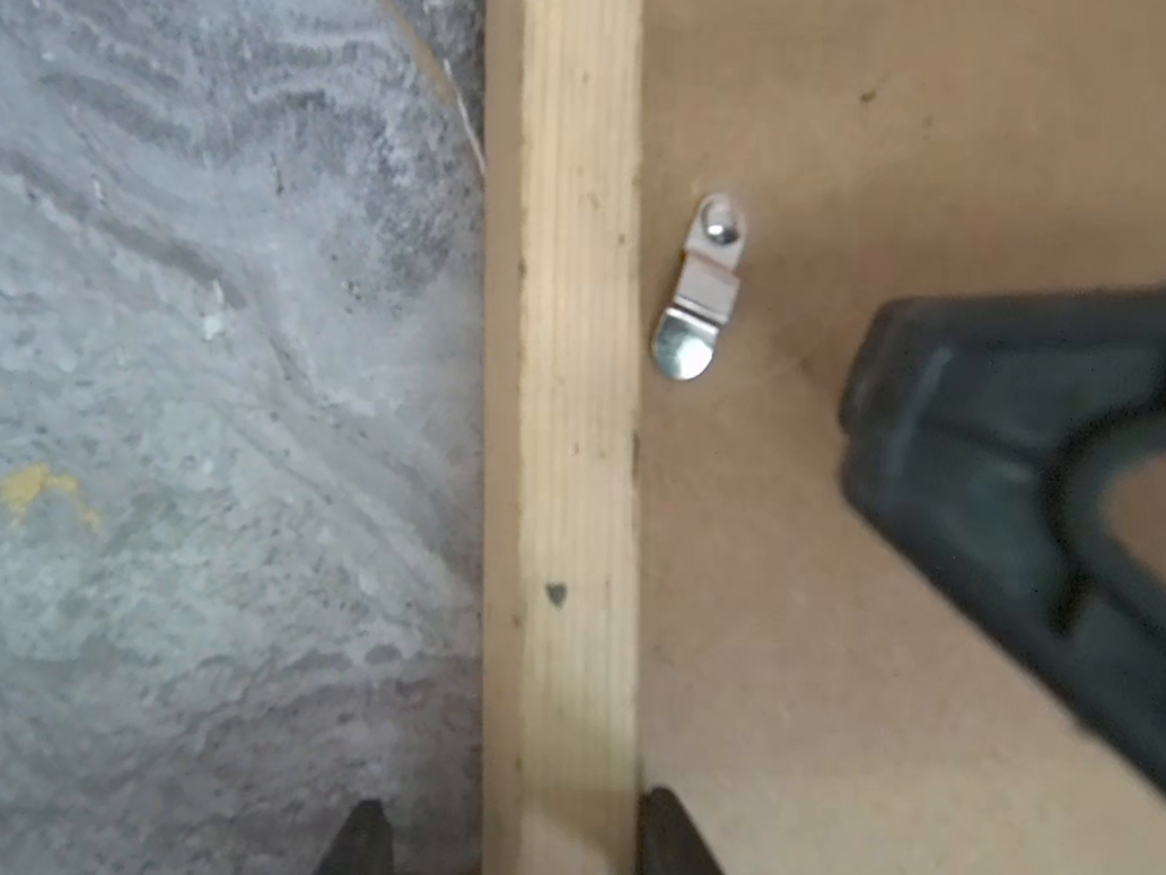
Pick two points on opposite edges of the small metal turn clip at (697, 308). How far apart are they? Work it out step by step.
Real size ≈ 2.3 cm
Edges: (674, 379), (733, 201)
Size in the image = sqrt((733 - 674)^2 + (379 - 201)^2) = 188 px
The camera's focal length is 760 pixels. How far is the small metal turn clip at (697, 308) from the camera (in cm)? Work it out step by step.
Distance from the camera = focal length * real size / size in the image = 760 * 2.3 / 188 = 9.3 cm
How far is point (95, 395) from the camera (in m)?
0.09
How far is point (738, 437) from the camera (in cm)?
10.1
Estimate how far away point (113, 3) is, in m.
0.09
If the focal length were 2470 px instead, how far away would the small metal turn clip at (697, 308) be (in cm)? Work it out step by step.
Distance from the camera = focal length * real size / size in the image = 2470 * 2.3 / 188 = 30.2 cm
